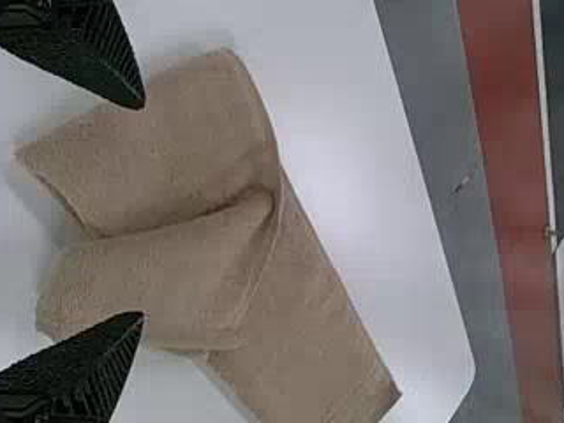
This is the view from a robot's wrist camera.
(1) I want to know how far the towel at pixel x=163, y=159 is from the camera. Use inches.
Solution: 11.5
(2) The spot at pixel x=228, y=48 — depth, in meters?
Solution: 0.298
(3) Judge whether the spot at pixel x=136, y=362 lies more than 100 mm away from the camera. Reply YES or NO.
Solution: YES
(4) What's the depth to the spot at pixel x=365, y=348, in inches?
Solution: 19.2
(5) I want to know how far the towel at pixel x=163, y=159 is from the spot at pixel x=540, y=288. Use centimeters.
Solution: 362.9
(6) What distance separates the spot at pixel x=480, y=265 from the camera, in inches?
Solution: 94.4
